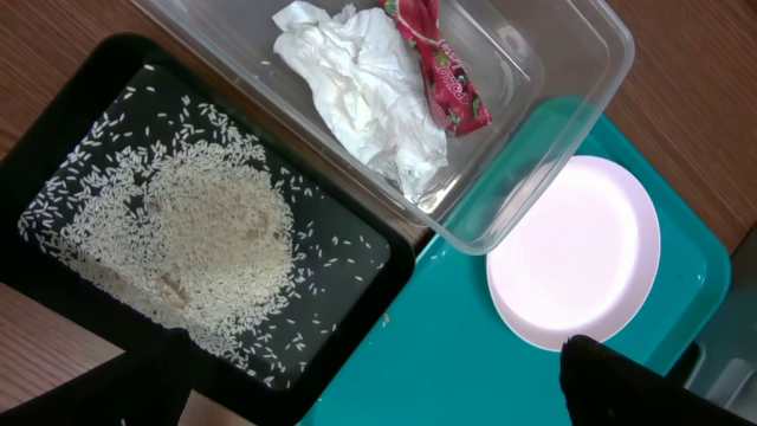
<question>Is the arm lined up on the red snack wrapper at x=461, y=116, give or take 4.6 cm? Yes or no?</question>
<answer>no</answer>
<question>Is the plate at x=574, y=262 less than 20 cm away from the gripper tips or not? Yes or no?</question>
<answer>no</answer>
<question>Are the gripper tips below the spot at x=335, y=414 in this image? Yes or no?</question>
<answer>no</answer>
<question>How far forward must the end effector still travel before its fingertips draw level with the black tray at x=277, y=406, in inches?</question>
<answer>roughly 6.0 in</answer>
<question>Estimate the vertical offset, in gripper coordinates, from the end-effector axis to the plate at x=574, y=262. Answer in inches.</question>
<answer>down by 5.4 in</answer>
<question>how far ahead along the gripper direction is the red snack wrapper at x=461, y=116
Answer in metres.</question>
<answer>roughly 0.220 m</answer>
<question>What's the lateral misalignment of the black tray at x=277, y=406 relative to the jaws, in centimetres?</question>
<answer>left by 8.8 cm</answer>
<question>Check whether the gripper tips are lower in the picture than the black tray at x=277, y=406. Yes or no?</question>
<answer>no</answer>
